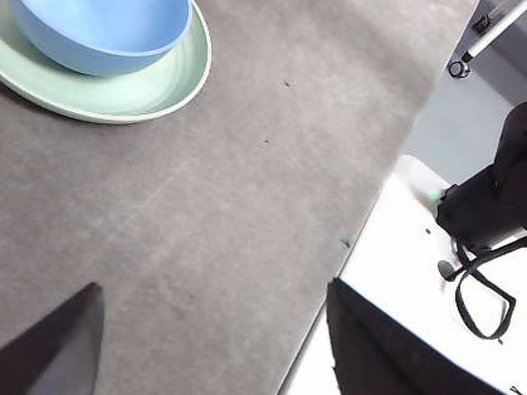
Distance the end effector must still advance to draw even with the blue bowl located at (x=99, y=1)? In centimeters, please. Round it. 38
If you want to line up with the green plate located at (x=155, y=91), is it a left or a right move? left
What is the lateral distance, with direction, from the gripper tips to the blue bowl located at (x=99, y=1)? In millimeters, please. 97 to the left
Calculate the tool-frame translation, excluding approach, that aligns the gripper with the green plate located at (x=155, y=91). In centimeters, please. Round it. 5 to the left / 4 down
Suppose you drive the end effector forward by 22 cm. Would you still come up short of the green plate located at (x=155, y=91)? yes
